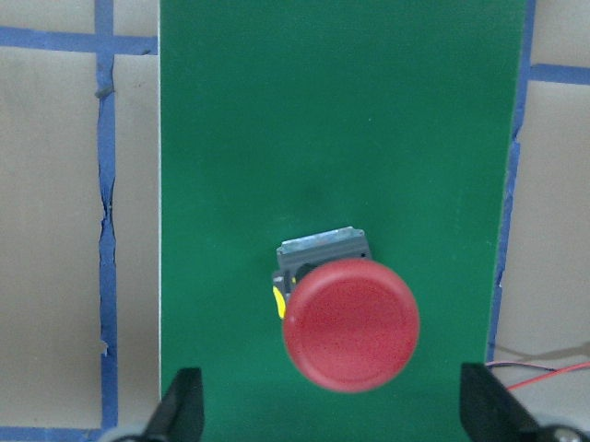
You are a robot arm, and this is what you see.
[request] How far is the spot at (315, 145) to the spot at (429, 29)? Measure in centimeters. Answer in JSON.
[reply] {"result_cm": 6.7}
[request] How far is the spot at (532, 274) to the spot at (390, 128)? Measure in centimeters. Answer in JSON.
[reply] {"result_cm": 15.5}
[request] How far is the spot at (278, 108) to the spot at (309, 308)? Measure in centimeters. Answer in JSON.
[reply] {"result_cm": 8.5}
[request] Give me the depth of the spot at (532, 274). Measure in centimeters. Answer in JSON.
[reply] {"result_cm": 26.7}
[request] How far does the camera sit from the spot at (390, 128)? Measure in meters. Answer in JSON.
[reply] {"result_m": 0.181}
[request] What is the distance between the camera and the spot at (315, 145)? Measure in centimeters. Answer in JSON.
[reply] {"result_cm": 18.1}
